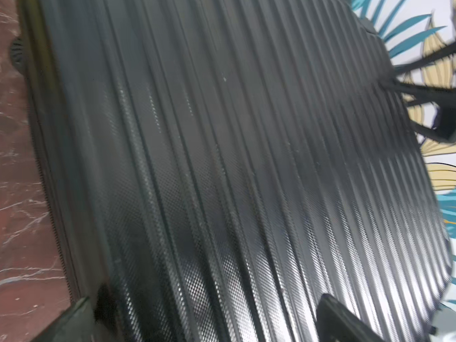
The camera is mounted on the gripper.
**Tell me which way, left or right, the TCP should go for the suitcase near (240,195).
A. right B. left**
A. right

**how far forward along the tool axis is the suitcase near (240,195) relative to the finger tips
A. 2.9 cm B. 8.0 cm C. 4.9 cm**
C. 4.9 cm

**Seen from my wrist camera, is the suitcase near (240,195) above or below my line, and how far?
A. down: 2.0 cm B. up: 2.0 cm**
B. up: 2.0 cm

